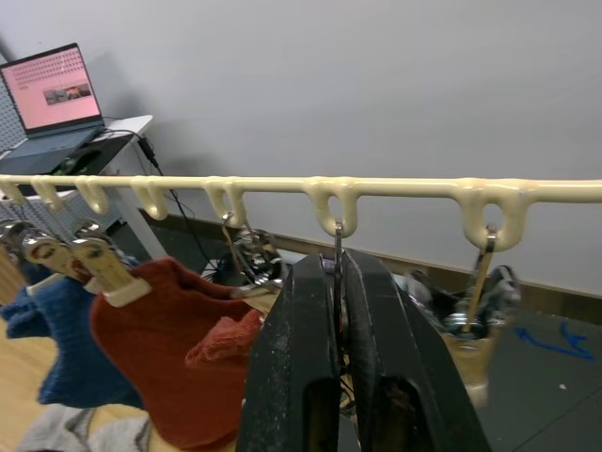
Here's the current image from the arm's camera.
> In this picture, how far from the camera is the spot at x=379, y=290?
3.0 inches
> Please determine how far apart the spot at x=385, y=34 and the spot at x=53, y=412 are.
30.4 inches
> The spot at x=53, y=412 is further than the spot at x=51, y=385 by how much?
6.5 inches
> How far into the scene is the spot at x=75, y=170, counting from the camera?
34.6 inches
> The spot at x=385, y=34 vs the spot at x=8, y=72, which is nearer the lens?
The spot at x=385, y=34
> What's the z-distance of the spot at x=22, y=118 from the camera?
43.5 inches
